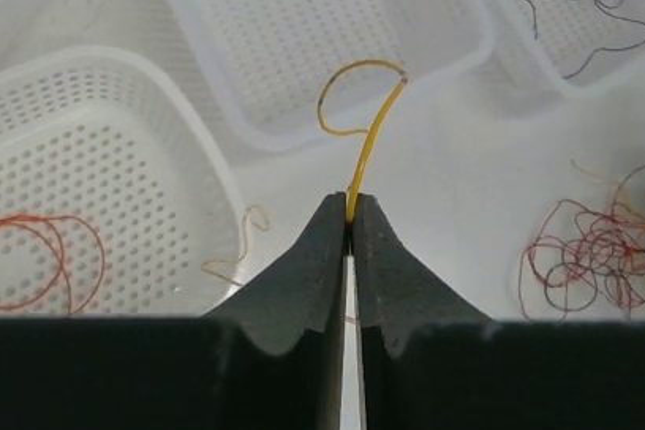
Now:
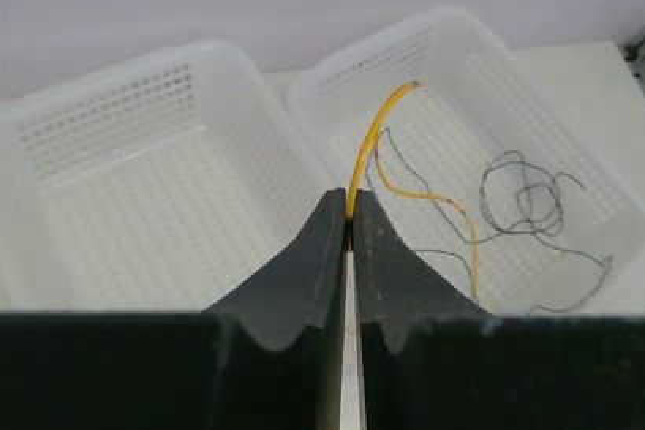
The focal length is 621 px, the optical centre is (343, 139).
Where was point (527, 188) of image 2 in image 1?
out of view
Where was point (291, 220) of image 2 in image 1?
out of view
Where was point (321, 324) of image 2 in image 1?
on the gripper
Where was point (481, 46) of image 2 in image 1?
out of view
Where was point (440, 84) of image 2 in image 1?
out of view
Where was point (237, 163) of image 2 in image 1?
out of view
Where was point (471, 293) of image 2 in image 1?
[534, 44]
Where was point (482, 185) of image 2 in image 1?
out of view
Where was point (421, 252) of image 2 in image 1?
[493, 1]
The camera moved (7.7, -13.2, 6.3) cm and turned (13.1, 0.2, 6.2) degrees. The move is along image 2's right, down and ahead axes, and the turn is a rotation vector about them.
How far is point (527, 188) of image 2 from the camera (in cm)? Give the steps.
In image 1: out of view, so can't triangulate
Depth by eye ~ 72.6 cm
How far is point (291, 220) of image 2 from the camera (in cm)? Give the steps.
In image 1: out of view, so can't triangulate
Depth by eye ~ 59.7 cm
